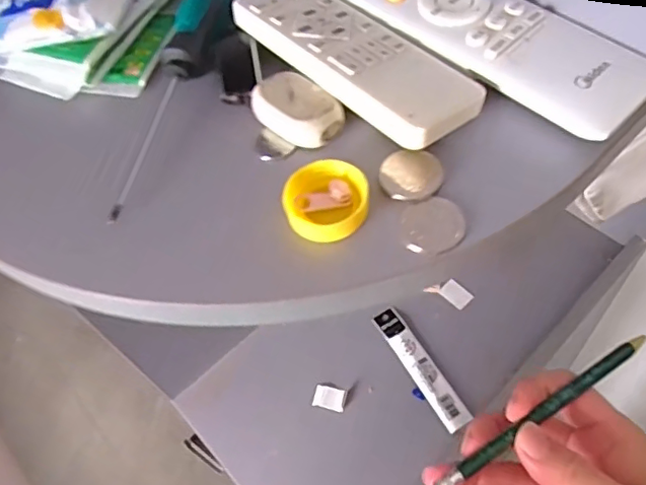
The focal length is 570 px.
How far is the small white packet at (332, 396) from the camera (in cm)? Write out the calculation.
Endpoints: (314, 393), (345, 402)
Actual size ≈ 3.6 cm
Size in the image = √((345 − 314)² + (402 − 393)²) = 32 px
Distance from the camera = focal length × actual size ÷ size in the image = 570 × 3.6 ÷ 32 = 64.1 cm
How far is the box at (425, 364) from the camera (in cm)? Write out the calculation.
Endpoints: (381, 312), (463, 427)
Actual size ≈ 16.2 cm
Size in the image = √((463 − 381)² + (427 − 312)²) = 141 px
Distance from the camera = focal length × actual size ÷ size in the image = 570 × 16.2 ÷ 141 = 65.5 cm
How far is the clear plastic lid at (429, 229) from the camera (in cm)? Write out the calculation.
Endpoints: (399, 225), (466, 225)
Actual size ≈ 2.5 cm
Size in the image = 466 − 399 = 67 px
Distance from the camera = focal length × actual size ÷ size in the image = 570 × 2.5 ÷ 67 = 21.3 cm
